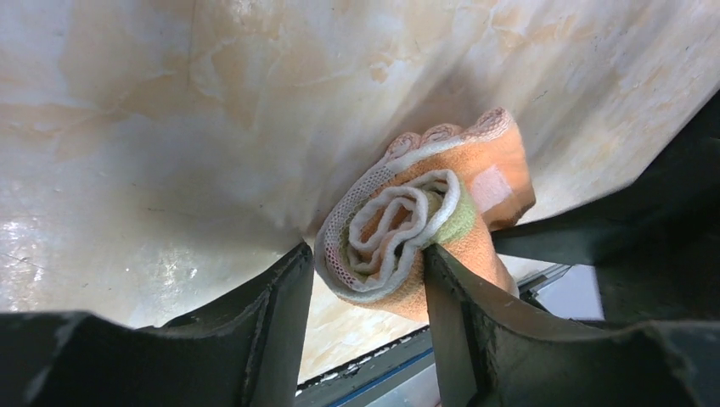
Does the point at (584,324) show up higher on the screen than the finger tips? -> No.
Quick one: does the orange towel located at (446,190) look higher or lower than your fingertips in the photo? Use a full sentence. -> In the photo, the orange towel located at (446,190) appears higher than the fingertips.
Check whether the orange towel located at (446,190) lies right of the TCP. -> Yes
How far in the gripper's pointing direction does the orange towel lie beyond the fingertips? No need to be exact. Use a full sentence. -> The orange towel lies ahead of the gripper tips, along the gripper axis, by 1 cm.
